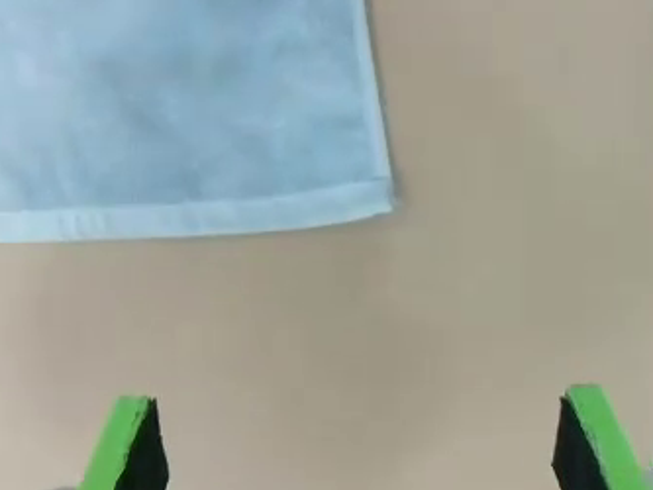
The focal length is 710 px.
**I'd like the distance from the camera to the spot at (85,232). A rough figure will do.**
15 in

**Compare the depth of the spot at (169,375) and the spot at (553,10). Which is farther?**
The spot at (169,375)

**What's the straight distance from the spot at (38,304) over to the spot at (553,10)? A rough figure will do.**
13 in

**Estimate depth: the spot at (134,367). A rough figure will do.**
15 in

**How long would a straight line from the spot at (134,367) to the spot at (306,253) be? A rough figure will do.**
5 in

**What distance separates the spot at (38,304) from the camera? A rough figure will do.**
15 in

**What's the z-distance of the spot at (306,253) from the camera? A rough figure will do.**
14 in

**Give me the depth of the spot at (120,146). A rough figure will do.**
14 in

